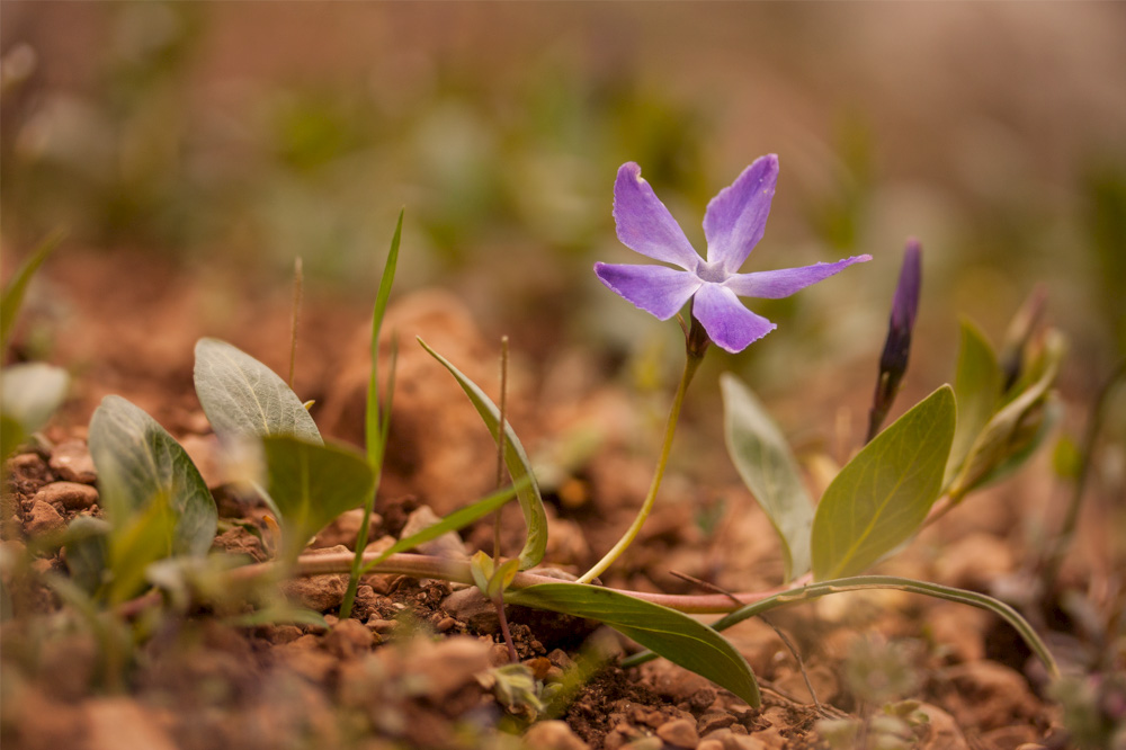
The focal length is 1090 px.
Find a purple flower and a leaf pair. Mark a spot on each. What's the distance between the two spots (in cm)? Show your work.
Purple flower: pixel (718, 265), depth ≈ 16.1 cm
Leaf pair: pixel (588, 597), depth ≈ 15.6 cm
Offset across the image ≈ 5.2 cm
Depth offset = 16.1 − 15.6 = 0.5 cm
Straight-line distance = √(offset across the image² + depth offset²) = √(5.2² + 0.5²) = 5.2 cm
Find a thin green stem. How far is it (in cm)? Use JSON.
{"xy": [885, 582], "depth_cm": 16.4}
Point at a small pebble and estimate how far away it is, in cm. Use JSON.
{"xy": [552, 737], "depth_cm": 14.6}
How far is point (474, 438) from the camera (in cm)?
22.6
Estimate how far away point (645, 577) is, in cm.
20.9
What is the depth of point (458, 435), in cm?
22.1
